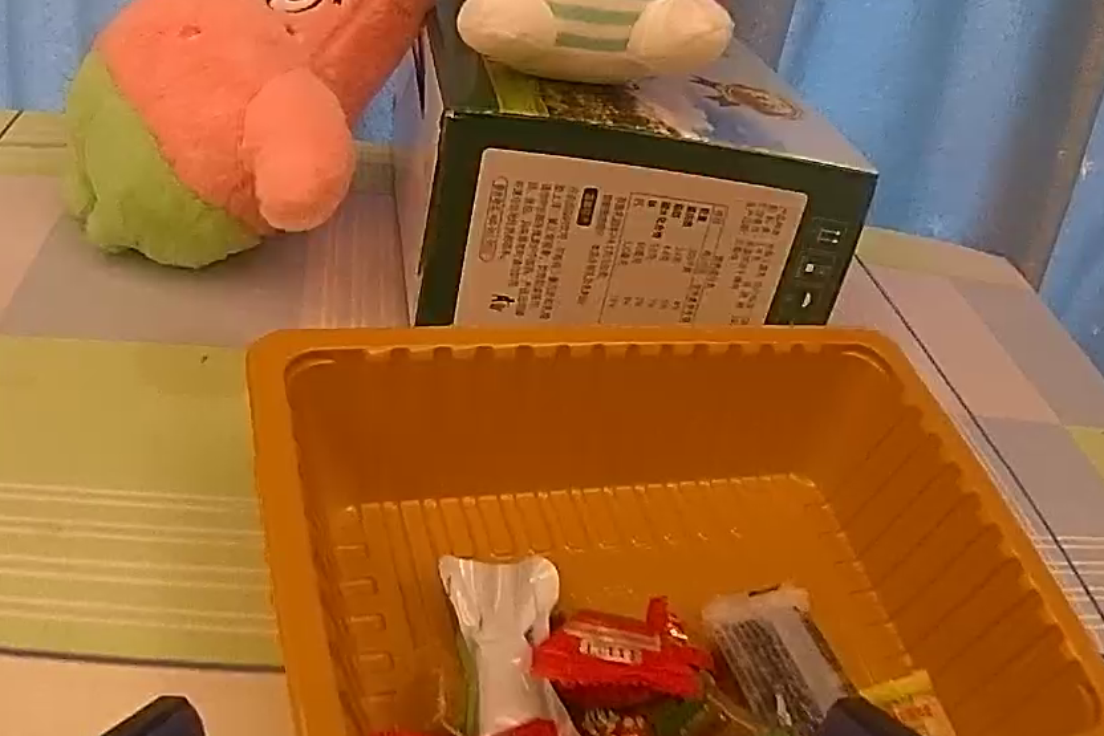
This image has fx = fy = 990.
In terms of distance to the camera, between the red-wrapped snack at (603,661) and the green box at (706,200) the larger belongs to the green box.
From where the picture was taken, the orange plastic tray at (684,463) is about 42cm away.
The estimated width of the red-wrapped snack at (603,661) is 3cm.
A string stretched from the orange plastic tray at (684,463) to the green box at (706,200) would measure 12cm.
